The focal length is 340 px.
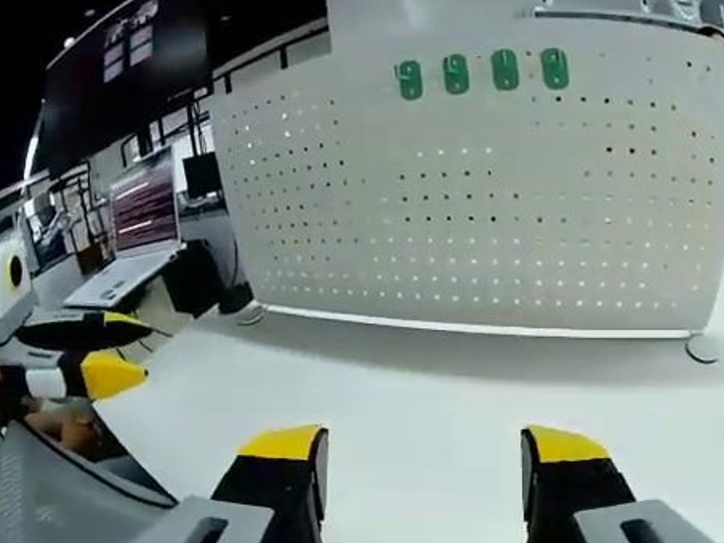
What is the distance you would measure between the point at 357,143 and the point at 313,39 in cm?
386.3

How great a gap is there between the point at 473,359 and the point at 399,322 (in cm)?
12.8

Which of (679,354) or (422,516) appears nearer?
(422,516)

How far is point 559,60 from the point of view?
242mm

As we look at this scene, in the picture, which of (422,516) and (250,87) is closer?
(422,516)

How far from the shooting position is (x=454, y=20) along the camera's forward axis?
2123mm

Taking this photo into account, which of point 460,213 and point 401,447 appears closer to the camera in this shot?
point 401,447

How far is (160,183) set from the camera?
69.5 cm

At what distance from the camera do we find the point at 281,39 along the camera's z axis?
11.137 feet

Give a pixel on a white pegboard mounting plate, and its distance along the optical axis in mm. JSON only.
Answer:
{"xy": [527, 185], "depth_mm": 314}

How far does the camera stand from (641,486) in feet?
0.52

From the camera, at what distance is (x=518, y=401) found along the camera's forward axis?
293 millimetres

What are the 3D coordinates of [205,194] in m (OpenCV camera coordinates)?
(-1.403, -0.666, 2.731)

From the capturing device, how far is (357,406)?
0.34 m

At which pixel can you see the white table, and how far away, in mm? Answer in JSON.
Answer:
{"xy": [559, 409], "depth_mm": 266}

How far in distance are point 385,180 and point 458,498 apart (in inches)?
13.31

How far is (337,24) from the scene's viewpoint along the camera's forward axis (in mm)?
2397

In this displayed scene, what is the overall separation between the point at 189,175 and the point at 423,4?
2.46 metres

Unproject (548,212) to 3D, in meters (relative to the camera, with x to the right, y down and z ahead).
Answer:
(0.194, -0.064, 0.314)
